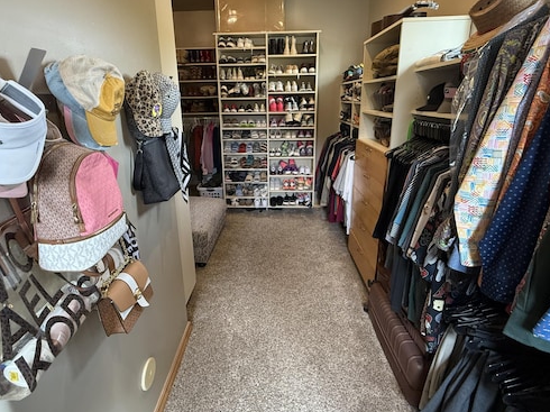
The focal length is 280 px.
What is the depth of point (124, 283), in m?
0.819
